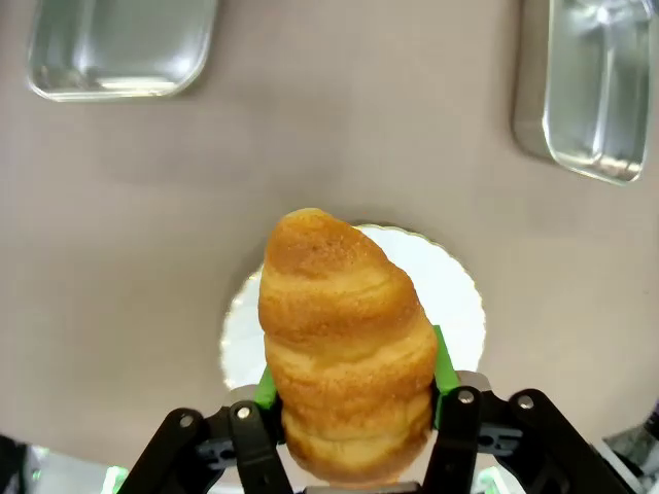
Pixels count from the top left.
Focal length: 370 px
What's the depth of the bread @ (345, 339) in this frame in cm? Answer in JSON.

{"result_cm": 10.2}

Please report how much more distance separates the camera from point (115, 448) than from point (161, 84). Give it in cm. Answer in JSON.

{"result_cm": 10.2}

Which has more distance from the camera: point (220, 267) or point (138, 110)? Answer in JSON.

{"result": "point (220, 267)"}

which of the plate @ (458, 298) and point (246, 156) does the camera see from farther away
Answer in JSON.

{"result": "plate @ (458, 298)"}

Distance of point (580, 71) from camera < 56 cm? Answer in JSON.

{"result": true}

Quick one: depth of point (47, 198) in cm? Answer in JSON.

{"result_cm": 23.6}

